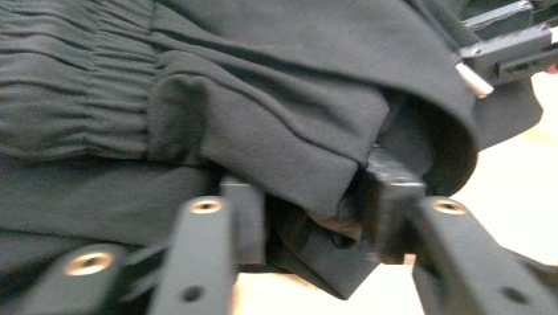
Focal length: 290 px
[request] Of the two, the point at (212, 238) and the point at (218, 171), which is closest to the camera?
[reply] the point at (212, 238)
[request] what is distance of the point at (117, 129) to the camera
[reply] 92 millimetres
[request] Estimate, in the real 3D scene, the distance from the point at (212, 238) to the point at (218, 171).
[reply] 40 millimetres
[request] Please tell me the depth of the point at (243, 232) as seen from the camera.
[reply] 81 millimetres
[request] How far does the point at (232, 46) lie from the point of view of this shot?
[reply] 94 millimetres
